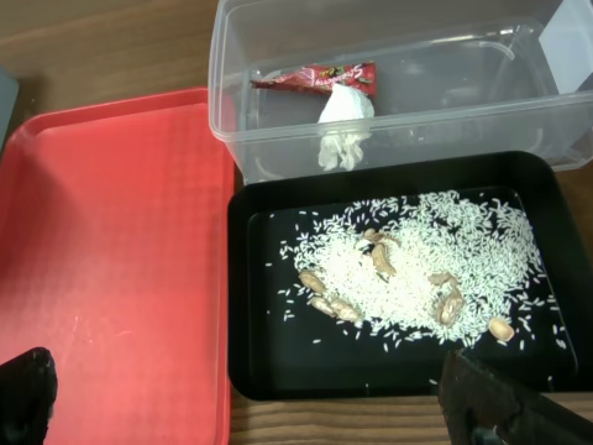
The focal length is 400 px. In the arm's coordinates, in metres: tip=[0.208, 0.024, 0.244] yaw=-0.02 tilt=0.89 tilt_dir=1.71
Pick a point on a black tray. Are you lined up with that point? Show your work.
Black tray: pixel (282, 368)
Where the gripper would land if lowered straight down: (307, 401)
Gap right in the picture ≈ -0.020 m
Gap up in the picture ≈ 0.025 m
Picture right, in the arm's axes = (cos(yaw), sin(yaw)) = (cos(-0.02), sin(-0.02)) = (1.000, -0.020)
Picture up, in the arm's axes = (-sin(yaw), cos(yaw)) = (0.020, 1.000)
Move = gap right × picture right + gap up × picture up = -0.020 × (1.000, -0.020) + 0.025 × (0.020, 1.000) = (-0.019, 0.025) m
Goal = tip + move = (0.208, 0.024) + (-0.019, 0.025) = (0.189, 0.049) m
Distance to move = √((-0.019)² + 0.025²) = 0.031 m
Lined up (within 0.02 m)? 0.031 ≥ 0.02, so no
